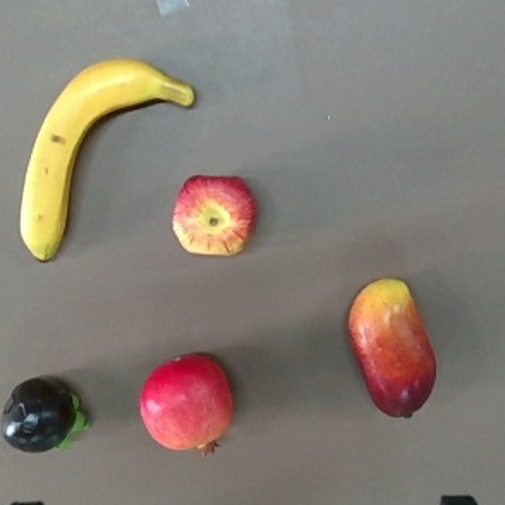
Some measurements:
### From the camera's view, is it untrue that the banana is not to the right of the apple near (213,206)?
No.

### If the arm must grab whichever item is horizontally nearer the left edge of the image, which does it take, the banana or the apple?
The banana.

